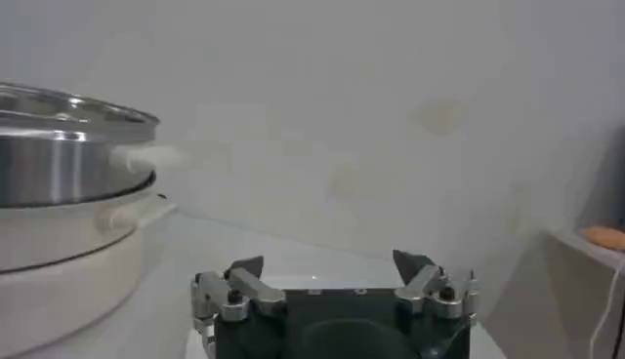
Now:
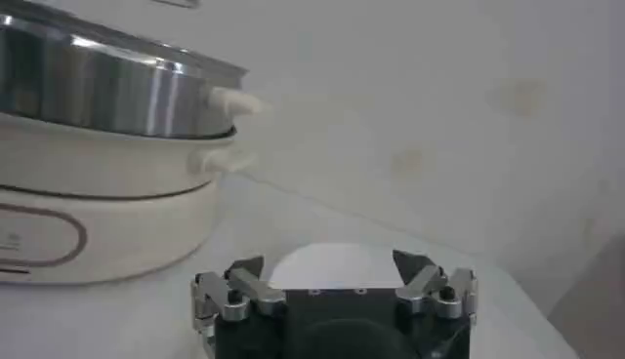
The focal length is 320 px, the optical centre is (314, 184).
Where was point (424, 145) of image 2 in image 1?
[357, 170]
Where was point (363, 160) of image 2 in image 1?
[302, 188]
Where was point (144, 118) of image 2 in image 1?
[47, 188]
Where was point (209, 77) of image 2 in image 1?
[115, 138]
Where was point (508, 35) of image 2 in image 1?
[418, 66]
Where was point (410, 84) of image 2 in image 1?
[338, 114]
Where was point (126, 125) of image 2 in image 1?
[25, 197]
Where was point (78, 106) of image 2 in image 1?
out of view
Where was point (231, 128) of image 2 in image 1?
[151, 176]
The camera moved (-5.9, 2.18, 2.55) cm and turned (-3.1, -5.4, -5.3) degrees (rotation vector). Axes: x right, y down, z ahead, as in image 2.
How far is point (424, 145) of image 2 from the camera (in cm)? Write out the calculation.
In image 1: (357, 170)
Lens distortion: small
With the camera's turn undone = (357, 170) rotated by (3.1, 5.4, 5.3) degrees = (390, 158)
Parallax in x = 390 - 424 = -34 px
Pixels from centre = 390 - 314 = 76 px
Depth = (focal length * move right - pixels from centre * move ahead) / parallax = (320 * (-5.9) - 76 * 2.55) / (-34) = (-1888 - 193.8) / (-34) = -2081.8 / (-34) = 61.2 cm
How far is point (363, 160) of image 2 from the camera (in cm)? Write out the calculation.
In image 1: (302, 188)
Lens distortion: small
With the camera's turn undone = (302, 188) rotated by (3.1, 5.4, 5.3) degrees = (333, 171)
Parallax in x = 333 - 363 = -30 px
Pixels from centre = 333 - 314 = 19 px
Depth = (focal length * move right - pixels from centre * move ahead) / parallax = (320 * (-5.9) - 19 * 2.55) / (-30) = (-1888 - 48.45) / (-30) = -1936.45 / (-30) = 64.5 cm
